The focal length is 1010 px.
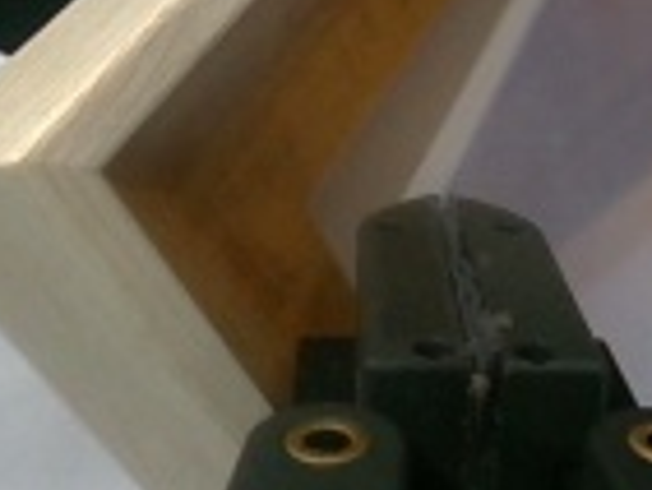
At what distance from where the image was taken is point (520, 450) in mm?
76

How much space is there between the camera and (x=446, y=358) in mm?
78

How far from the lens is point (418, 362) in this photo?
0.076 m

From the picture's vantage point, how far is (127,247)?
81 millimetres

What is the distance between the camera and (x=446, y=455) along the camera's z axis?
3.07 inches

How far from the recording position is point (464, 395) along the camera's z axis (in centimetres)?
7.6

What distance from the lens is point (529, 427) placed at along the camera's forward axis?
7.5cm

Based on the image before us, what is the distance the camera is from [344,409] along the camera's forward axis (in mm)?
75
